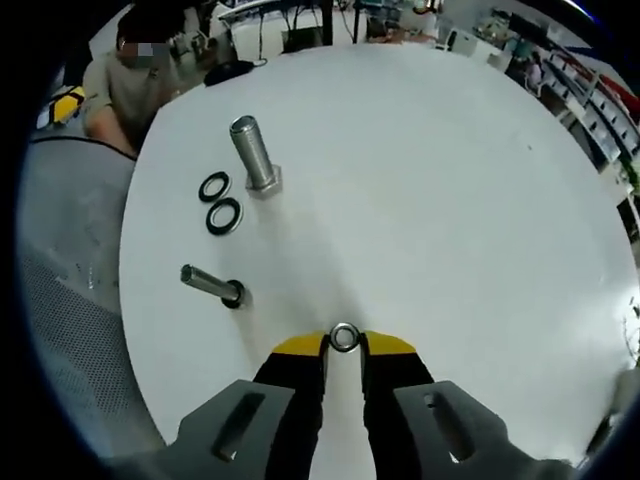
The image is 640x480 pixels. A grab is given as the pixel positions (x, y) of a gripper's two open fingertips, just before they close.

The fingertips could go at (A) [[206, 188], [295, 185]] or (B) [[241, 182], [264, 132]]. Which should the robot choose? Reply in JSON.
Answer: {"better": "B", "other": "misses"}

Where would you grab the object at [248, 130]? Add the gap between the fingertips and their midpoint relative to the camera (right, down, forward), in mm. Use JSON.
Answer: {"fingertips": [[245, 175], [263, 135]], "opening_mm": 43, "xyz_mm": [-59, -63, 138]}

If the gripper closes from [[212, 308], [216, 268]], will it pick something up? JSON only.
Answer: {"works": true}

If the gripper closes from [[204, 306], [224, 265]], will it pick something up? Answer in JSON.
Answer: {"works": true}

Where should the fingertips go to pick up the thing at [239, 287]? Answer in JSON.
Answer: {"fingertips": [[191, 302], [247, 270]]}

